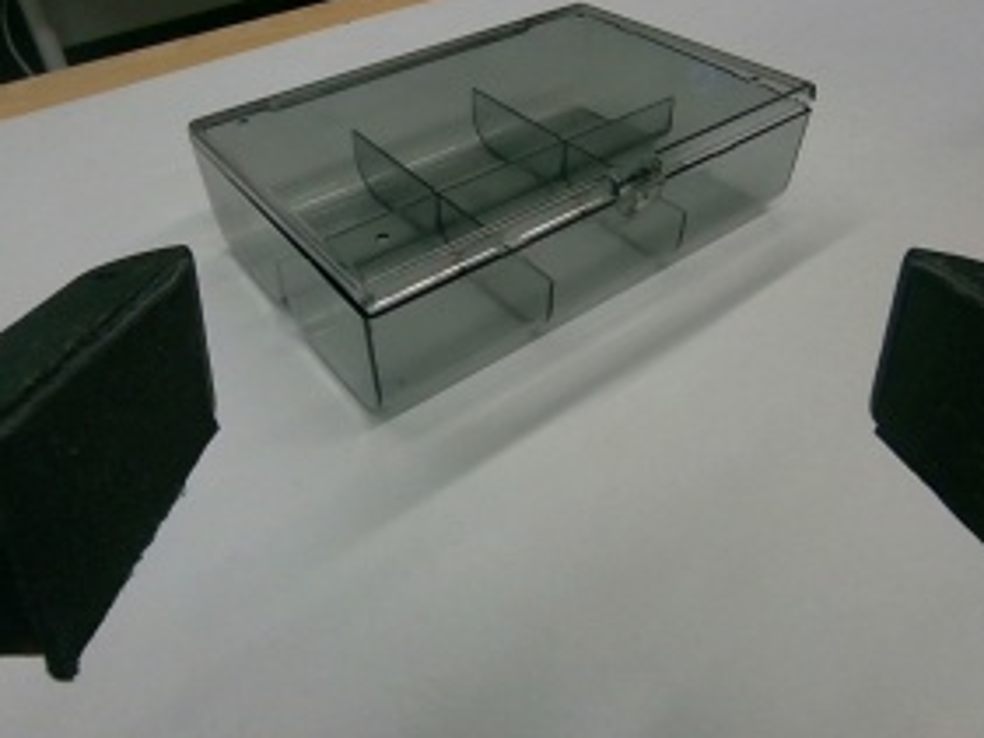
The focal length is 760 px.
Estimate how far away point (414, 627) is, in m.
0.174
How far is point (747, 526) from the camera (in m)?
0.192
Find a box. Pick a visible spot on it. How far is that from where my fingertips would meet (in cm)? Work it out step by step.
Where the fingertips would meet: pixel (558, 332), depth: about 11.2 cm
Box: pixel (523, 176), depth: about 30.6 cm
Ahead = object depth - fingertip depth = 30.6 - 11.2 = 19.4 cm
Right of the fingertips: about 0.3 cm
Down from the fingertips: about -5.9 cm
Straight-line distance = sqrt(ahead^2 + right^2 + down^2) = sqrt(19.4^2 + 0.3^2 + (-5.9)^2) = 20.3 cm
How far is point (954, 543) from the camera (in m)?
0.187
